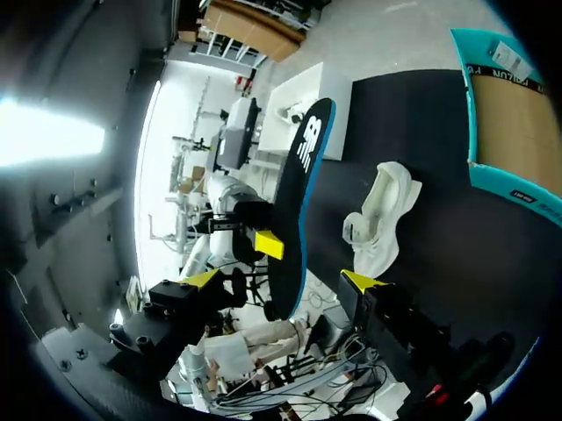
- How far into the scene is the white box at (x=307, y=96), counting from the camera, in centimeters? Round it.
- 63 cm
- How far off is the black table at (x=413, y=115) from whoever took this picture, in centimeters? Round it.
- 34 cm
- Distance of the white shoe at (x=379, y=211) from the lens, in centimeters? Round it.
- 37 cm
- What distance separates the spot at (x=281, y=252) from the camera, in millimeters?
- 201 mm
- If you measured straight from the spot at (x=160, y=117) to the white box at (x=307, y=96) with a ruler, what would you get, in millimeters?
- 4406 mm
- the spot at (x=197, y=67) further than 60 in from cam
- yes
